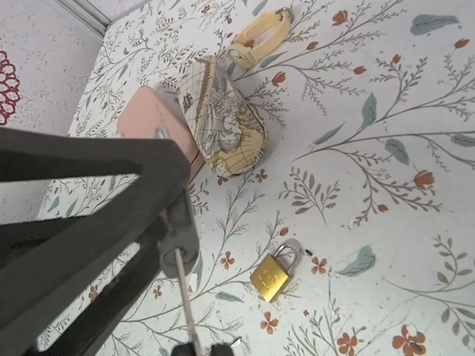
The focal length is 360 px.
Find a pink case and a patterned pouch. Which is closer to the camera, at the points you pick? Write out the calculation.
Pink case: pixel (147, 112), depth ≈ 43.9 cm
Patterned pouch: pixel (223, 121), depth ≈ 33.4 cm
Compare the depths: 33.4 < 43.9
Closer: patterned pouch
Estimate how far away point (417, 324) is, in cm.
20.9
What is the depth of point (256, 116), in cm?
33.8
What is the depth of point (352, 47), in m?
0.315
